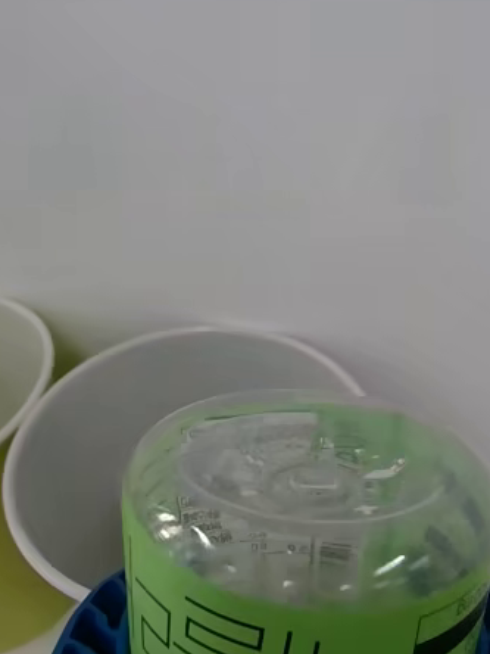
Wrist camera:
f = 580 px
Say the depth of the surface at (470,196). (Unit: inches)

Somewhere near 12.0 in.

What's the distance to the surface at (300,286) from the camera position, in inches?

That's 14.6 in.

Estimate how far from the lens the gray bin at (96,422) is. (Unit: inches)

Depth: 15.7 in.

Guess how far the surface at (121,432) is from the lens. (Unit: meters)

I'd estimate 0.417 m.

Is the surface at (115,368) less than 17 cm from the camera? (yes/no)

No

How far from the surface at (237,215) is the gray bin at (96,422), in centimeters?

About 16.8 cm, straight-line.

